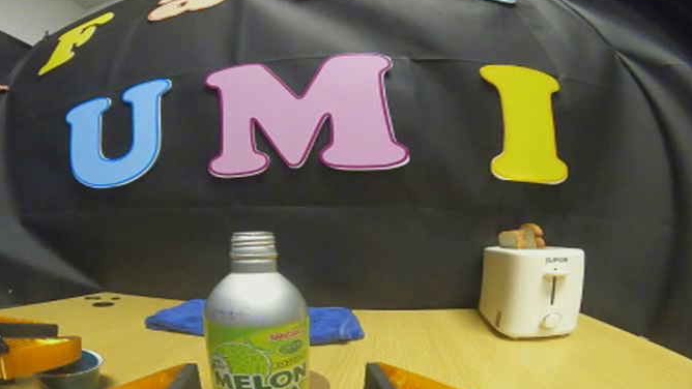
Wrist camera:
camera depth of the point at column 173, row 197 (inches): 23.3
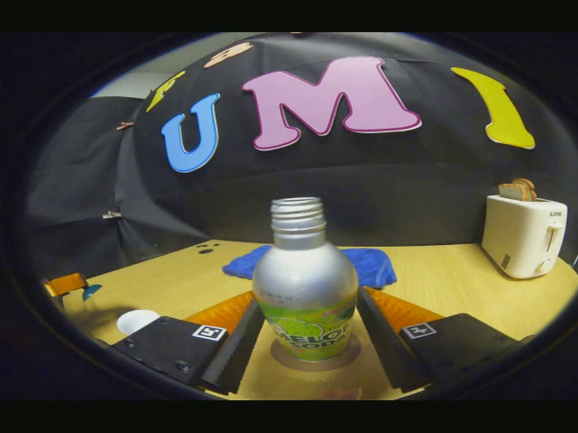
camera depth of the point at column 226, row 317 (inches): 4.1
